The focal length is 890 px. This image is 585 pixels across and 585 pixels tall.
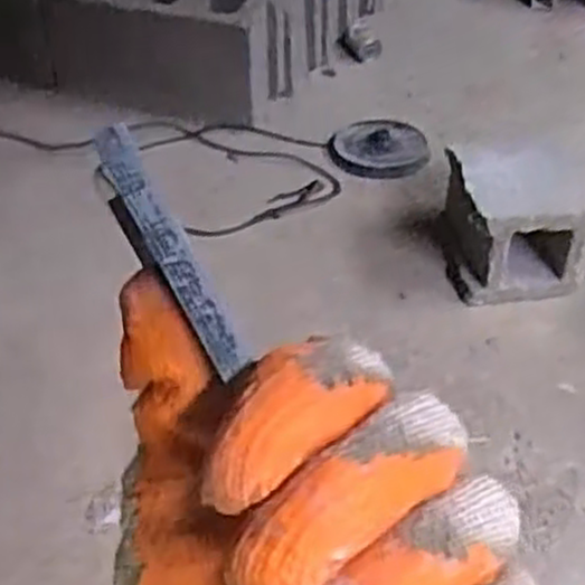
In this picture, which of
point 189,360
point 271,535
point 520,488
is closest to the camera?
point 271,535

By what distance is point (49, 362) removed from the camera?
109.8cm

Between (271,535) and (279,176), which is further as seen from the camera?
(279,176)

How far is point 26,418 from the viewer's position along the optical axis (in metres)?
1.03

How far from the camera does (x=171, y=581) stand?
0.22 metres

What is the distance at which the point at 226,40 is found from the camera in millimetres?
1479

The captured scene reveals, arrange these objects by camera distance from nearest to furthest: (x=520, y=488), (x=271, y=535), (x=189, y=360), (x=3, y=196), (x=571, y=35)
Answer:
(x=271, y=535)
(x=189, y=360)
(x=520, y=488)
(x=3, y=196)
(x=571, y=35)

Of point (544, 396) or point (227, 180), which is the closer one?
point (544, 396)

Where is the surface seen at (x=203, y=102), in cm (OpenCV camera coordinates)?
(-15.6, -33.4, 156.6)

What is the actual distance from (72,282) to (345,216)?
1.332 ft

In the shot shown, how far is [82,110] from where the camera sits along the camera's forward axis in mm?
1561

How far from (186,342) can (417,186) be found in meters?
1.16

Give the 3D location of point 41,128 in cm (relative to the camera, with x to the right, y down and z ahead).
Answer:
(-41.7, -27.6, 151.2)

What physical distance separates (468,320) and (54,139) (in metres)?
0.76

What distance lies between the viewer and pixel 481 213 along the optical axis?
1.14 m

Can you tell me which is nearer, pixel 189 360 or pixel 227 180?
pixel 189 360

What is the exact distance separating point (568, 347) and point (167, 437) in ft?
3.20

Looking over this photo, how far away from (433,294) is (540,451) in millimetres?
289

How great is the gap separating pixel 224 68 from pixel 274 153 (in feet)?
0.55

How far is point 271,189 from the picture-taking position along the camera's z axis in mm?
1449

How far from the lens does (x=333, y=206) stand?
1355 millimetres

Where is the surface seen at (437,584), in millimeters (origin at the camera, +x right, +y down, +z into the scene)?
(30, 60, 184)

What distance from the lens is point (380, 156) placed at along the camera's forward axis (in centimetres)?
146.0
